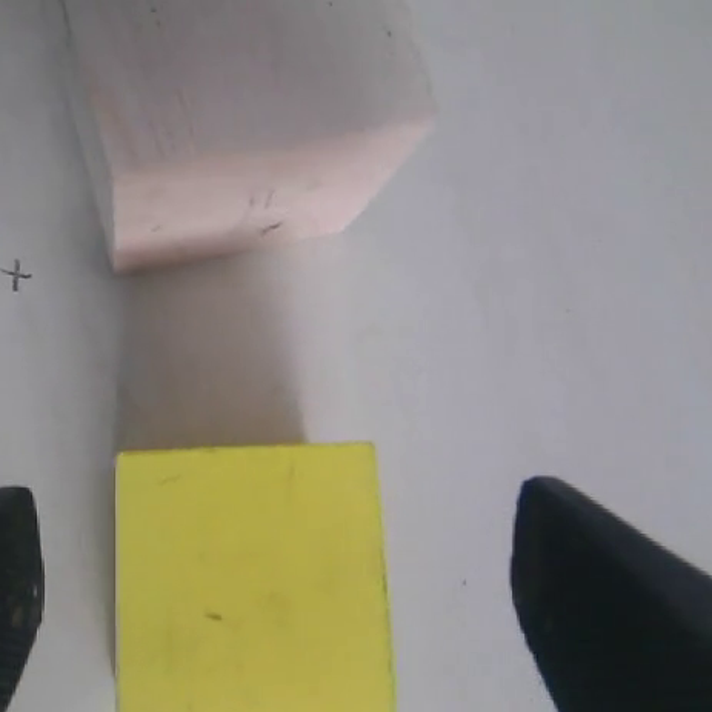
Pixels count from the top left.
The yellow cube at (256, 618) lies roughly 2 inches from the fingertips.
